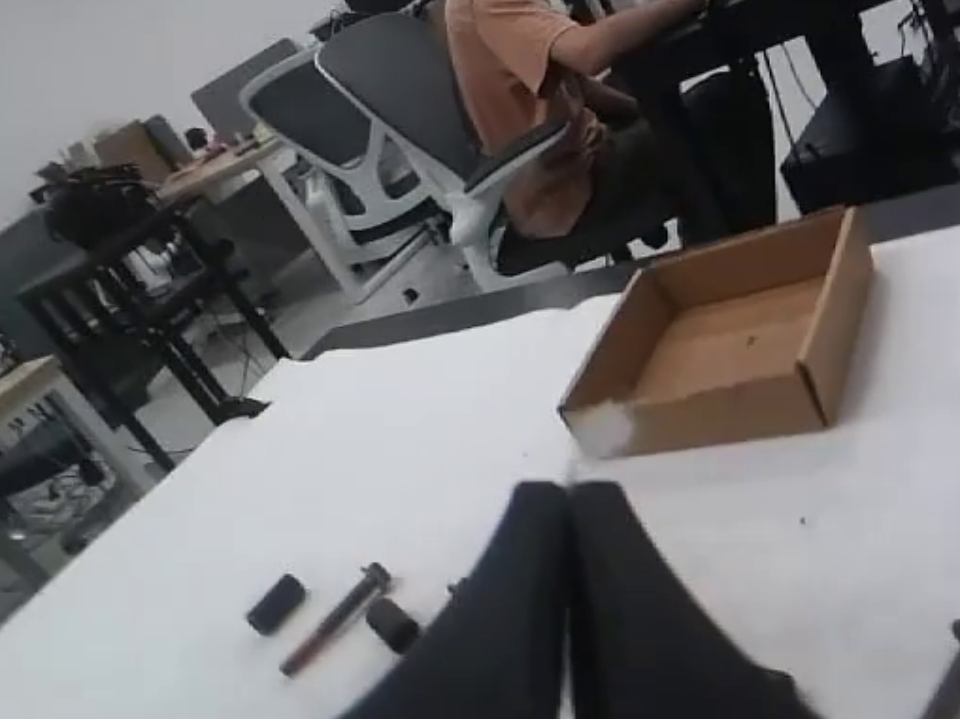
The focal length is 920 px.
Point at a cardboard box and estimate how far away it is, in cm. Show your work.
Position in the image: (727, 344)
Edges: (568, 393), (863, 308)
Size in pixels = sqrt((863 - 568)^2 + (393 - 308)^2) = 307 px
True size ≈ 17.4 cm
Depth = focal length * true size / size in pixels = 920 * 17.4 / 307 = 52.1 cm
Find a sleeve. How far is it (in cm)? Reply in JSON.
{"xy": [517, 23], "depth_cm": 165.0}
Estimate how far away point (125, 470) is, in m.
1.956
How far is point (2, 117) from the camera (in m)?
4.167
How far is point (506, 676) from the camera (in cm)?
7.4
